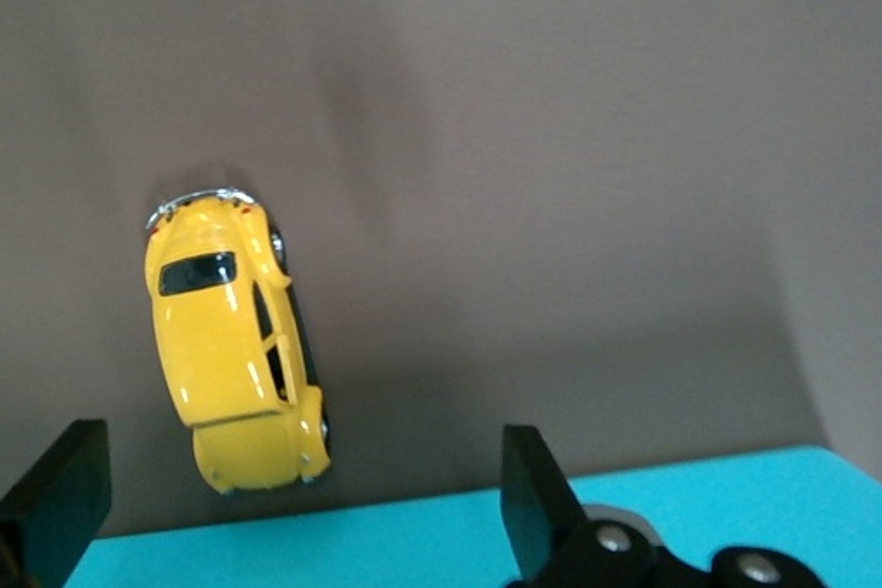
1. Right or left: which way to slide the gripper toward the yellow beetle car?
left
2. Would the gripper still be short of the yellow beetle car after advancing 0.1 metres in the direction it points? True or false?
False.
